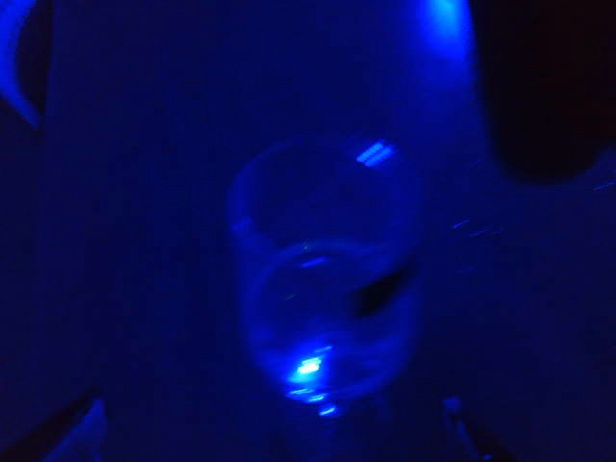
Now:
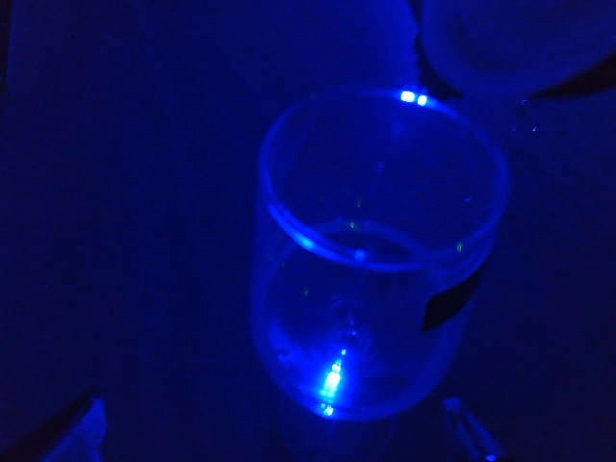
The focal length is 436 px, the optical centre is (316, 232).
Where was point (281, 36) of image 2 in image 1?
[289, 76]
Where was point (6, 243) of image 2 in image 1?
[45, 269]
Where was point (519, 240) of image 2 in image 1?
[505, 257]
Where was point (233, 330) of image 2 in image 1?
[241, 342]
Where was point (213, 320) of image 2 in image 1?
[224, 333]
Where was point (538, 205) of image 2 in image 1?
[524, 225]
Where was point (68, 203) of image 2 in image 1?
[100, 232]
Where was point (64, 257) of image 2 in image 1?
[95, 280]
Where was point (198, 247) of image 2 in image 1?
[212, 269]
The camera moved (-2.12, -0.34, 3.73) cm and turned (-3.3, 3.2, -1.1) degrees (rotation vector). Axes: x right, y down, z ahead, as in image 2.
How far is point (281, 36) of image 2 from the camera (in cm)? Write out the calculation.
In image 1: (289, 76)
Lens distortion: small
With the camera's turn undone = (289, 76) rotated by (3.3, -3.2, 1.1) degrees = (267, 45)
Shift in x = 267 - 281 = -14 px
Pixels from centre = 267 - 316 = -49 px
Depth = (focal length * move right - pixels from centre * move ahead) / shift = (436 * (-2.12) - (-49) * 3.73) / (-14) = (-924.32 - (-182.77)) / (-14) = -741.55 / (-14) = 53.0 cm
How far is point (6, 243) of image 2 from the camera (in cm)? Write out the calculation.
In image 1: (45, 269)
Lens distortion: small
With the camera's turn undone = (45, 269) rotated by (3.3, -3.2, 1.1) degrees = (10, 239)
Shift in x = 10 - 6 = 4 px, too small to triangulate
Estimated depth ~ 36.5 cm
